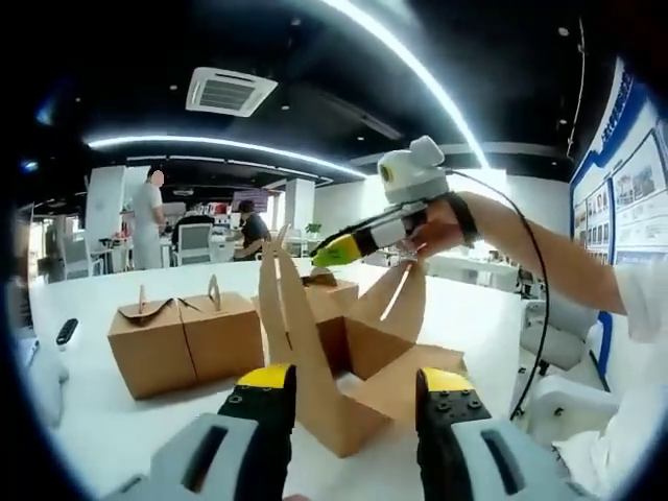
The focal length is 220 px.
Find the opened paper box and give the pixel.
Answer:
[350, 391]

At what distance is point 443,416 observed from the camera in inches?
2.48

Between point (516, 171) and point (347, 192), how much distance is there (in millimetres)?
4082

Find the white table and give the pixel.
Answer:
(94,418)

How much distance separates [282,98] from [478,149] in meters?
3.04

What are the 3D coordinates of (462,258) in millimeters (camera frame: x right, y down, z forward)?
(1210, -101, 2133)

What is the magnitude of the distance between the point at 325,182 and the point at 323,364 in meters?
6.07

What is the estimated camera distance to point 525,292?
2.57 metres

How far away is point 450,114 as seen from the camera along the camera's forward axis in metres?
1.97

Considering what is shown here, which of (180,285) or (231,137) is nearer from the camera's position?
(180,285)

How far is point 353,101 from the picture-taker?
2292mm

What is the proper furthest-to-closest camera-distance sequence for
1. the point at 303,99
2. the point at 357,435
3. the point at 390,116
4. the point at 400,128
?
the point at 400,128
the point at 390,116
the point at 303,99
the point at 357,435

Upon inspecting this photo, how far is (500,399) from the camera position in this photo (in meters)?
0.19

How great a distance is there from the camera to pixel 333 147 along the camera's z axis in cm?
386.4

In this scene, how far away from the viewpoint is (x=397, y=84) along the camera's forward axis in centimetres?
184.6

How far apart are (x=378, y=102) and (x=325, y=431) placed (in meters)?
3.20

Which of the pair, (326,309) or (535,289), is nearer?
(326,309)

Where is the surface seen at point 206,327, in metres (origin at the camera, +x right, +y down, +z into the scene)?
(-0.154, 0.064, 0.195)

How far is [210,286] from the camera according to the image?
257 millimetres
